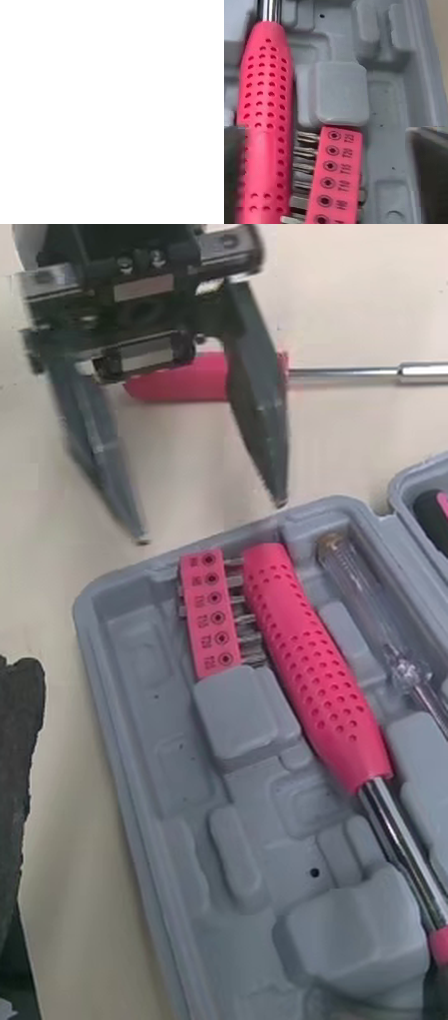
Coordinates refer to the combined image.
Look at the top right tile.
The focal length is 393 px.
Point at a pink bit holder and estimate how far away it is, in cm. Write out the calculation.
Location: (329, 183)
Opposite edges: (312, 185), (360, 192)
Apparent span = √((360 − 312)² + (192 − 185)²) = 49 px
Real span ≈ 1.8 cm
Distance from the camera = focal length × real span ÷ apparent span = 393 × 1.8 ÷ 49 = 14.4 cm
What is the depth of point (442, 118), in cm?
15.9
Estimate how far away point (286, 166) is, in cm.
14.4
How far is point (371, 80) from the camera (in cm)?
18.0
